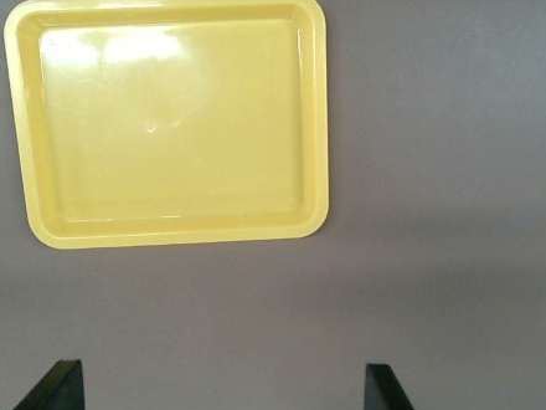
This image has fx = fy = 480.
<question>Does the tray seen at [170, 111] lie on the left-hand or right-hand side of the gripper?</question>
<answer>left</answer>
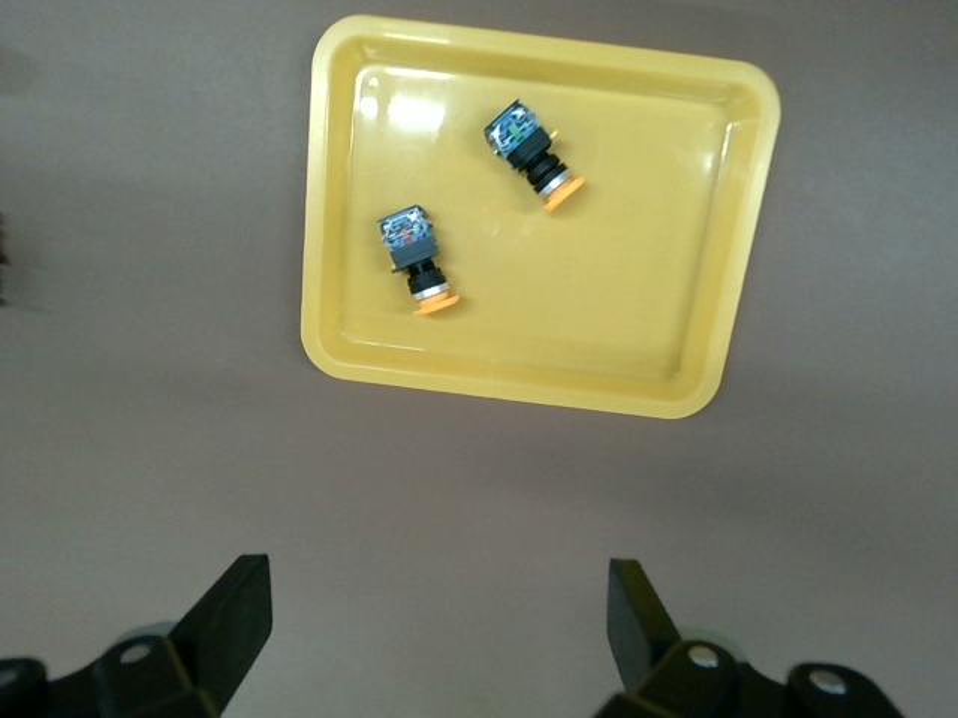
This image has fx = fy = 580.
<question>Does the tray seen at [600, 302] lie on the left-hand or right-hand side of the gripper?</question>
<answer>right</answer>
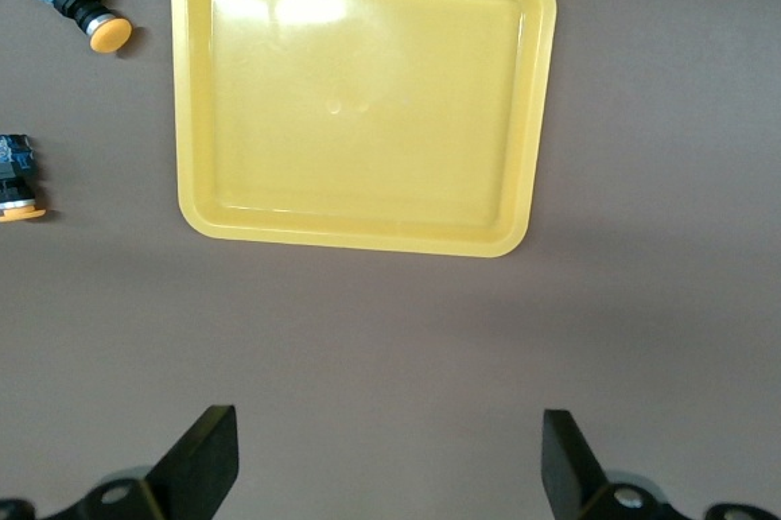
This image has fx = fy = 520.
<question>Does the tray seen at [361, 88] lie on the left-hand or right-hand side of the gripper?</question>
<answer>left</answer>
